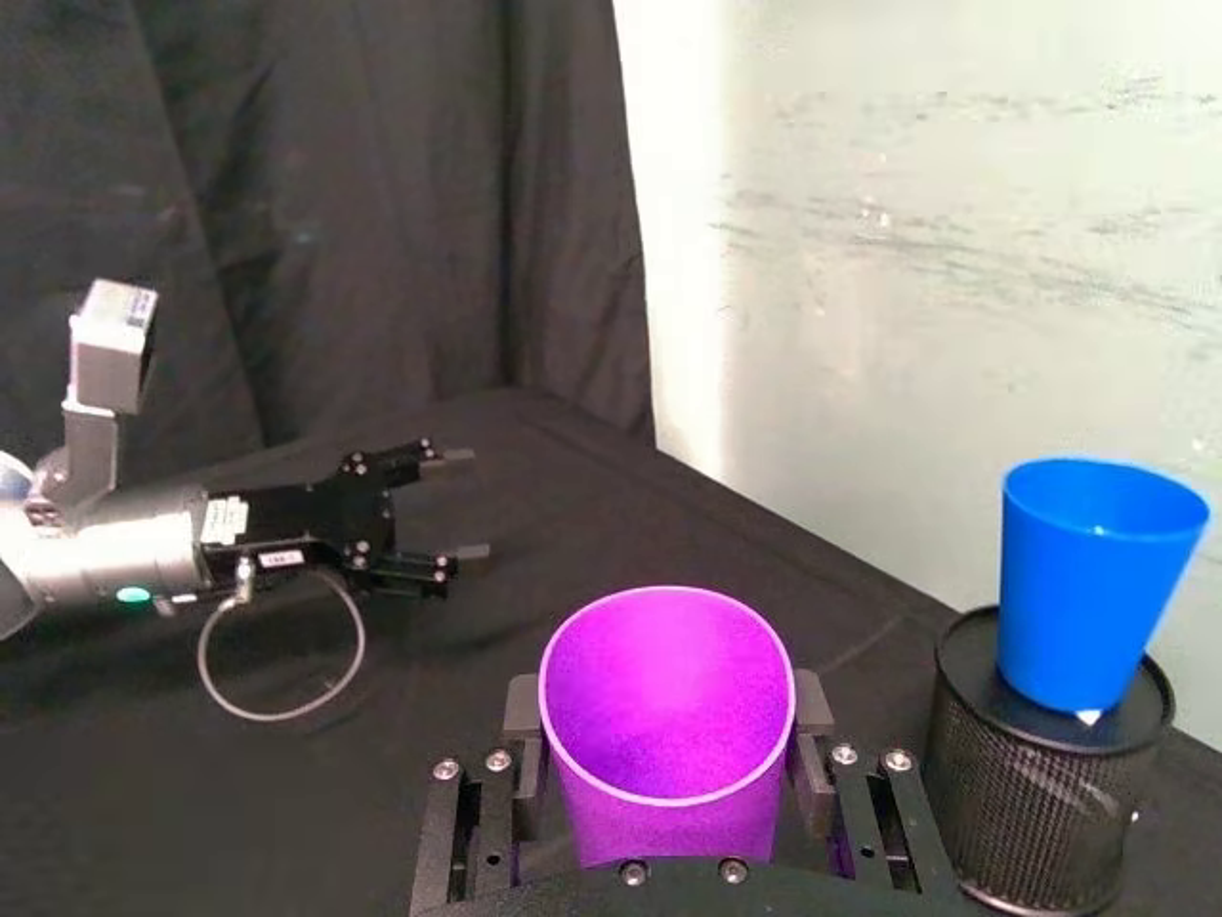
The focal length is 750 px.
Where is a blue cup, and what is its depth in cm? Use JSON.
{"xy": [1100, 535], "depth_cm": 24.1}
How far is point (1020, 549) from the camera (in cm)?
26.8
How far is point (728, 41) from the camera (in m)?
0.887
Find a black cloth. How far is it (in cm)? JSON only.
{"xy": [149, 803], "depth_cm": 39.1}
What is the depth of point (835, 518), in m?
0.974
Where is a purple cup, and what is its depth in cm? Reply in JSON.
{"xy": [669, 702], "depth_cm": 17.7}
